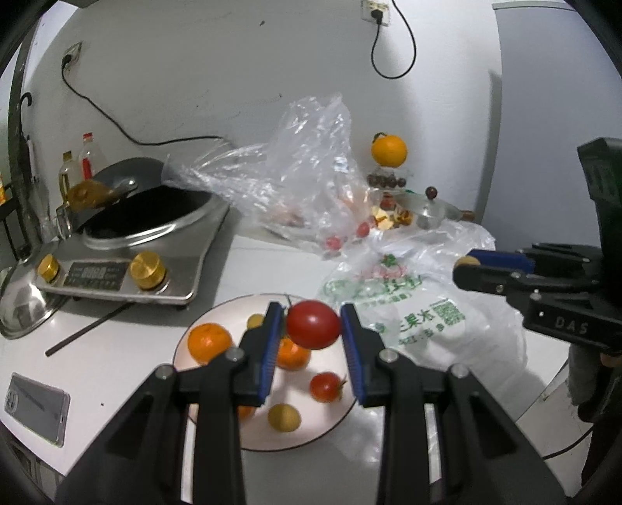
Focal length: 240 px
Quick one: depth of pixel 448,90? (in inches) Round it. 23
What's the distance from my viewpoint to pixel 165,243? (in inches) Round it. 11
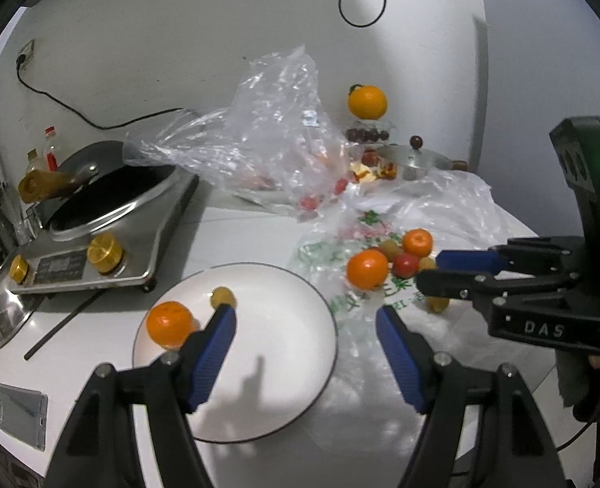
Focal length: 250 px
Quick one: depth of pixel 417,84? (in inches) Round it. 24
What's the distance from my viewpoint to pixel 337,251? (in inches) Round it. 12
